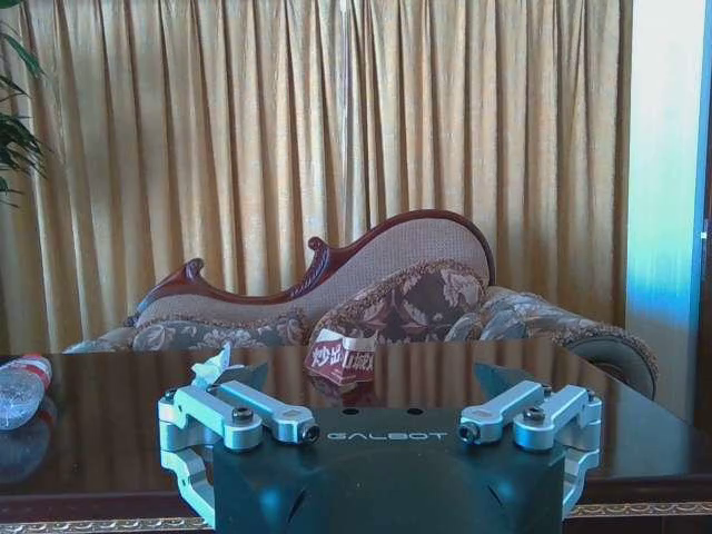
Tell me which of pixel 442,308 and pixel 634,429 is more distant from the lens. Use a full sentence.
Checking pixel 442,308 against pixel 634,429, the farther from the camera turns out to be pixel 442,308.
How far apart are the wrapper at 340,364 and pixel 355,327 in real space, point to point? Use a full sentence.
Between the wrapper at 340,364 and pixel 355,327, the distance is 1.10 metres.
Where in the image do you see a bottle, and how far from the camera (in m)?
18,391, 0.52 metres
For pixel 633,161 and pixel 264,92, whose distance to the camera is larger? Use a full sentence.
Of pixel 633,161 and pixel 264,92, the one sitting further away is pixel 264,92.
